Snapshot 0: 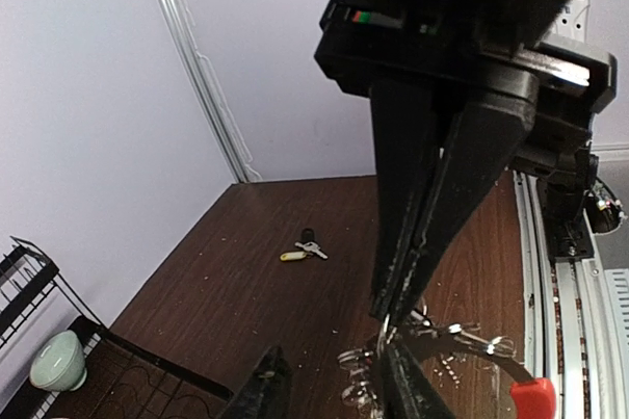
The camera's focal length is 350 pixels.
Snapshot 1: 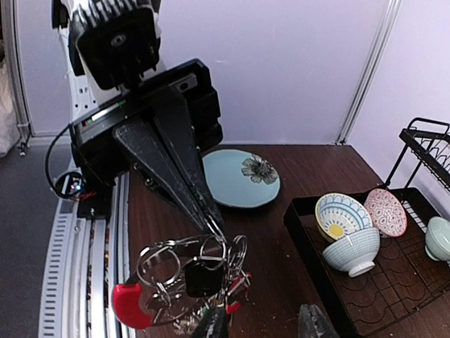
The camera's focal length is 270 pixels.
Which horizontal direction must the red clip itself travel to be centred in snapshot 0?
left
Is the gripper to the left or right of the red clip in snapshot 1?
right
